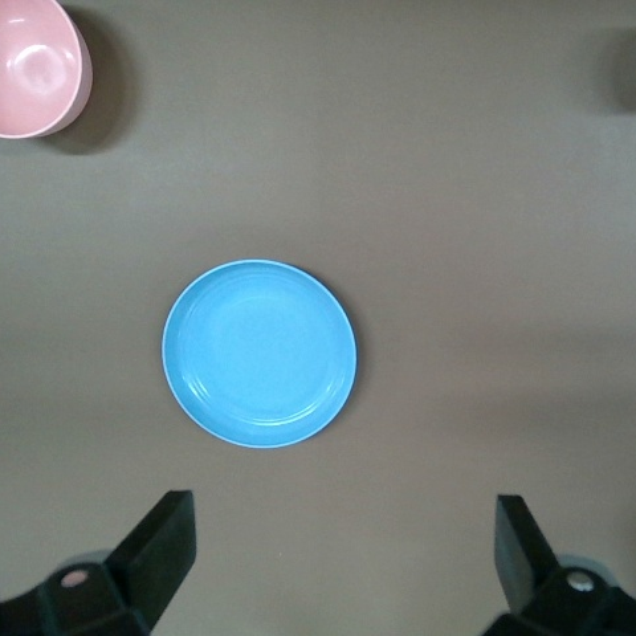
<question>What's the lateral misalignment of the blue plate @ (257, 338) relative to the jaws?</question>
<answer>0.118 m left</answer>
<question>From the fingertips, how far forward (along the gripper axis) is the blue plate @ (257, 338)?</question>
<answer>0.378 m</answer>
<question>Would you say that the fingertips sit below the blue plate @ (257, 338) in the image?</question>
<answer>yes</answer>
